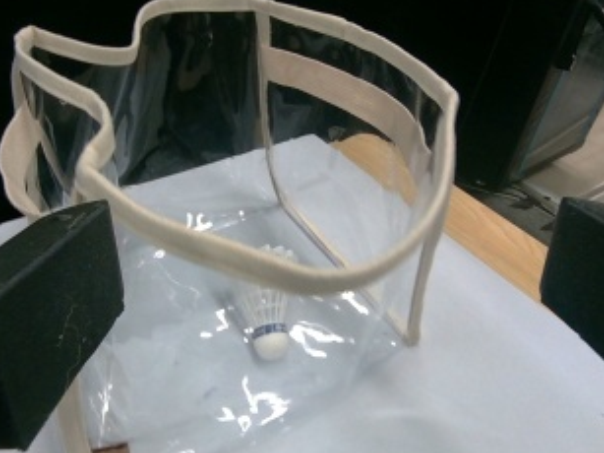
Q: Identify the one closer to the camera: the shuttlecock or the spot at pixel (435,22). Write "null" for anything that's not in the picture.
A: The shuttlecock.
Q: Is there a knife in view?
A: Nope.
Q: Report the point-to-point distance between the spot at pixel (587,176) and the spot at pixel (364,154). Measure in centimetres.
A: 171.8cm.
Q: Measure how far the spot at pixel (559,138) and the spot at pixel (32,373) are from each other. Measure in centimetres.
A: 196.6cm.
